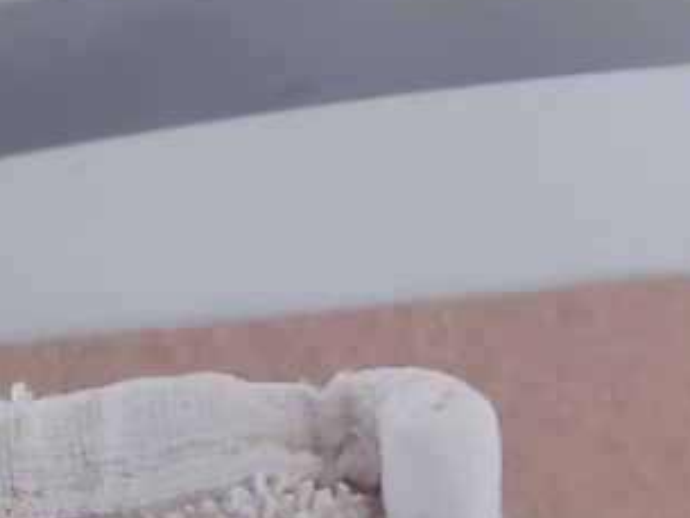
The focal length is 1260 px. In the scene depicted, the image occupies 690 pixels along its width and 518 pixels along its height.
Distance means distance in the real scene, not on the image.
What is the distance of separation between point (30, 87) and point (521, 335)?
1.695 feet

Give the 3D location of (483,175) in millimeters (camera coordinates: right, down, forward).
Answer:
(30, -18, 271)

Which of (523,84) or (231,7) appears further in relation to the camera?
(231,7)

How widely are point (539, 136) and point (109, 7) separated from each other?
419 mm

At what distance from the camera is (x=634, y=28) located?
2.182ft

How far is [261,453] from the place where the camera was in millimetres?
103

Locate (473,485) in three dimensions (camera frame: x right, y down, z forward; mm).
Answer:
(10, 18, 98)

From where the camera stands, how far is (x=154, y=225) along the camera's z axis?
279mm

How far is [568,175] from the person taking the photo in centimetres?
26.8

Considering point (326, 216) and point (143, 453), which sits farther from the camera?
point (326, 216)

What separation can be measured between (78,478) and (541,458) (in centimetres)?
14.2

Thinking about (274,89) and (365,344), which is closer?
(365,344)

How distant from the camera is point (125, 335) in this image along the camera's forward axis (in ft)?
0.855

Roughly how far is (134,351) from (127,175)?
4.9 centimetres

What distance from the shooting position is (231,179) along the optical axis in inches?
11.08

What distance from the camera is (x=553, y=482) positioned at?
0.229 meters

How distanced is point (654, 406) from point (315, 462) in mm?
145

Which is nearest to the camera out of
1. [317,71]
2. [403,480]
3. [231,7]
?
[403,480]

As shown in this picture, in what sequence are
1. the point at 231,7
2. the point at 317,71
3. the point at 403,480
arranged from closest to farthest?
the point at 403,480
the point at 231,7
the point at 317,71

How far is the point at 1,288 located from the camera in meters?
0.277

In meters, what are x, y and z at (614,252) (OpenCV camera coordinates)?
(0.056, -0.002, 0.256)

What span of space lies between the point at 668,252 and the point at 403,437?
0.167 metres

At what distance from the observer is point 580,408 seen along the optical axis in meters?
0.236
